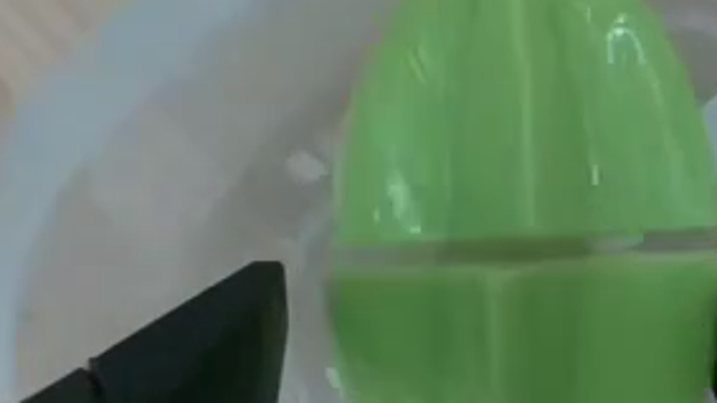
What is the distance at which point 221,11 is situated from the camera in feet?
0.472

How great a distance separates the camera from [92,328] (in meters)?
0.153

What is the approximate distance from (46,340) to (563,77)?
10.8 centimetres

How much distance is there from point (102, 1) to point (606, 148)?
0.096 metres

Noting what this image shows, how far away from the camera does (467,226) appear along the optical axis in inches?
3.71

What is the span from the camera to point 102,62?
0.488ft

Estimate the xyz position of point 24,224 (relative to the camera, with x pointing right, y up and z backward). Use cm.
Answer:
(-6.0, -0.4, -15.4)

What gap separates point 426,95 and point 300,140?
4.7cm

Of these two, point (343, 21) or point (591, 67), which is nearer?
point (591, 67)

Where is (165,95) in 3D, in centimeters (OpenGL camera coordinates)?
(-3.4, 1.9, -14.7)

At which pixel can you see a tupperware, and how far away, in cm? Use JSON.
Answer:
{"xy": [117, 155], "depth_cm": 14.9}

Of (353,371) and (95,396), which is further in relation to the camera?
(353,371)

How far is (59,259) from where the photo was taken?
0.153 meters

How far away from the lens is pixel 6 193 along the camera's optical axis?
0.506 ft

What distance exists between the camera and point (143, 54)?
14.7 centimetres

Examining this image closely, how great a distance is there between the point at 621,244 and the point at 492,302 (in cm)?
1.7

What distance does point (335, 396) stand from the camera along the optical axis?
0.146m
